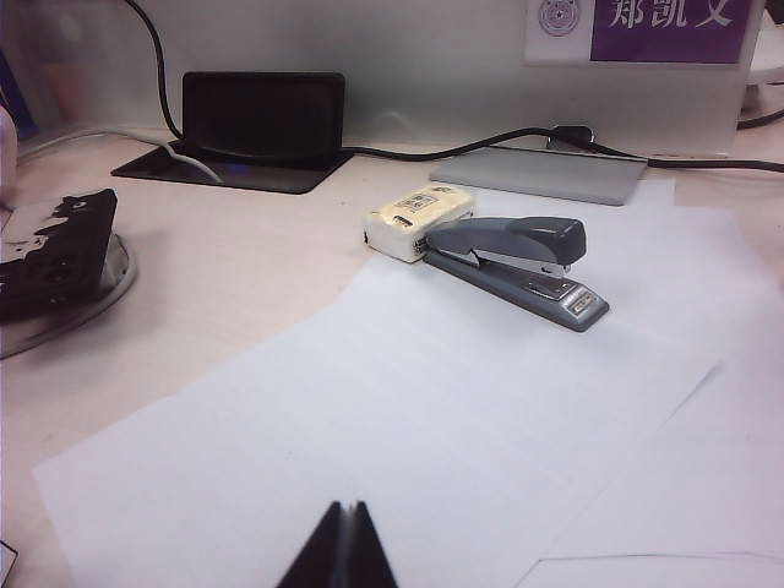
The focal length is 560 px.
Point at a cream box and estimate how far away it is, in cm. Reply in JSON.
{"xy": [414, 217], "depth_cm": 41.8}
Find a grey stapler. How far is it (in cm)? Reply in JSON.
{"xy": [521, 262], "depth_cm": 35.6}
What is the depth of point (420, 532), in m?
0.239
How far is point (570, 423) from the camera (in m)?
0.279
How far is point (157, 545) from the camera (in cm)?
24.6
